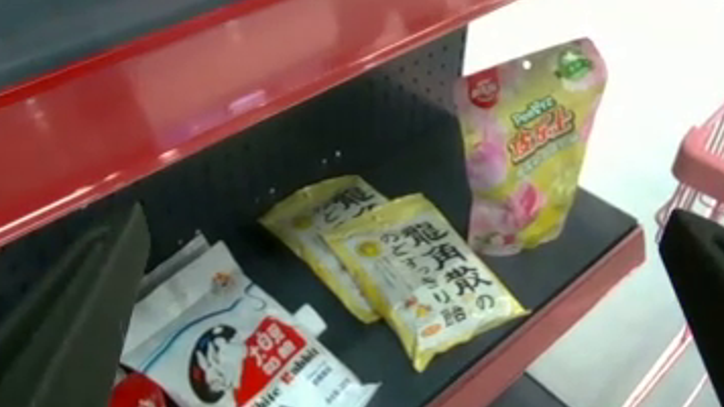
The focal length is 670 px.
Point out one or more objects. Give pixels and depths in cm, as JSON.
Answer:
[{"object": "snack pouches", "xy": [419, 269], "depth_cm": 66.0}]

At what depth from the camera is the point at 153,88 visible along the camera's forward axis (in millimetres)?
222

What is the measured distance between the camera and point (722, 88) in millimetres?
1961

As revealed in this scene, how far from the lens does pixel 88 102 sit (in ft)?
0.691

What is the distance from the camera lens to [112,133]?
0.711 ft

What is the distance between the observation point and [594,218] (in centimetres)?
75.1

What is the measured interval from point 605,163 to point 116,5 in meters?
1.620

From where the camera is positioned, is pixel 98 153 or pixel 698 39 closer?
pixel 98 153

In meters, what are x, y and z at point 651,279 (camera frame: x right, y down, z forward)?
(0.562, 0.149, 1.286)

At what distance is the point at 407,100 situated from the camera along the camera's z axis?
82.1cm

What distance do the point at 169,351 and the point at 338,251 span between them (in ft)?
0.651

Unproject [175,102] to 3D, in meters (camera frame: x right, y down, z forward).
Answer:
(-0.061, -0.033, 0.227)

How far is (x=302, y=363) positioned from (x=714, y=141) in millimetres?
398

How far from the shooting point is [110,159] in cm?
21.8

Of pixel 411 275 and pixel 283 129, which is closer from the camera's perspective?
pixel 411 275

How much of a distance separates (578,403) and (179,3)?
3.345 ft

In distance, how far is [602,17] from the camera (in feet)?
7.331

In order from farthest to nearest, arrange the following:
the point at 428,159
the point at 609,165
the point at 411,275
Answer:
the point at 609,165, the point at 428,159, the point at 411,275
